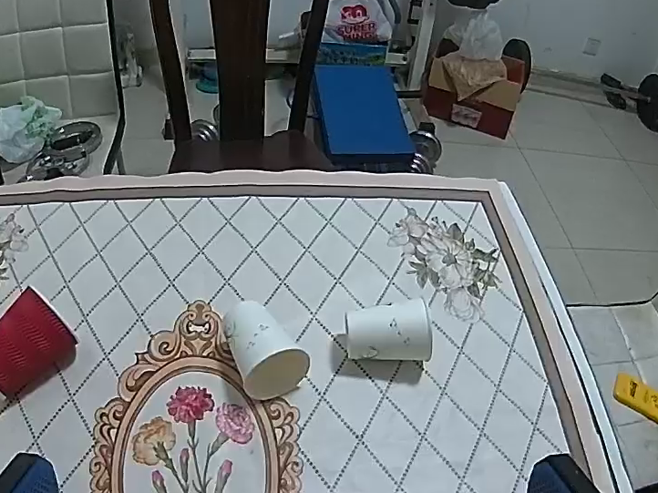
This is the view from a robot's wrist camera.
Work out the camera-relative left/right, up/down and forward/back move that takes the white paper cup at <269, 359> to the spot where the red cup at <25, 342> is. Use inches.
left by 10.1, up by 0.5, back by 0.2
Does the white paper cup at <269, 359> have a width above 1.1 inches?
yes
